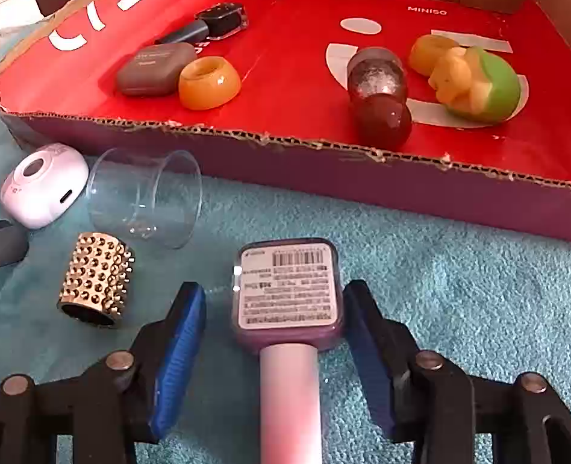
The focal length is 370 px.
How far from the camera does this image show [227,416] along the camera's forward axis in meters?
0.11

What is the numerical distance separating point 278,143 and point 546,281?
116 mm

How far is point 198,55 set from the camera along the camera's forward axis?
0.805 ft

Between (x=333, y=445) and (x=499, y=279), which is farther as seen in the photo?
(x=499, y=279)

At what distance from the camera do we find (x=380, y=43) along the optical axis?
230mm

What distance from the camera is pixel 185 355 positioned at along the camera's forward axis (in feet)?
0.31

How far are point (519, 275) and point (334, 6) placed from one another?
10.51 inches

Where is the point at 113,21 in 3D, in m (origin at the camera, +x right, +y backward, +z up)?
(-0.143, -0.246, 0.173)

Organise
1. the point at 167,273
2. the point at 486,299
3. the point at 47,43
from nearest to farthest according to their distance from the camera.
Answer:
1. the point at 486,299
2. the point at 167,273
3. the point at 47,43

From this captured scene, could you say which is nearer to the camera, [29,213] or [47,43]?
[29,213]

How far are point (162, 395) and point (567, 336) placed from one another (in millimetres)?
135

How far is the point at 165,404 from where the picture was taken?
7.4 cm

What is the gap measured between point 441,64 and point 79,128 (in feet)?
0.59

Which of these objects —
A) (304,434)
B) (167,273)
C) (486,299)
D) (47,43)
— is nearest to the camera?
(304,434)

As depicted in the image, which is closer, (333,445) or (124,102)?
(333,445)

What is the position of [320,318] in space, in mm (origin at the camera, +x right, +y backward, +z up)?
(10, -104, -25)

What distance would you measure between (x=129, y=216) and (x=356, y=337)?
92 millimetres

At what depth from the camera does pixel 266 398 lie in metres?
0.10

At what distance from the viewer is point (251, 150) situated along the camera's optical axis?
0.13 metres

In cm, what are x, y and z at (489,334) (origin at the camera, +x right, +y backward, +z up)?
(7.1, -11.2, -3.7)

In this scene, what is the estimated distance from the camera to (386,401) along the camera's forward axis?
7.3 cm

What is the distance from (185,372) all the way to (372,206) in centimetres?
9.8

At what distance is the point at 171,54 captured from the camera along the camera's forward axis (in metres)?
0.21
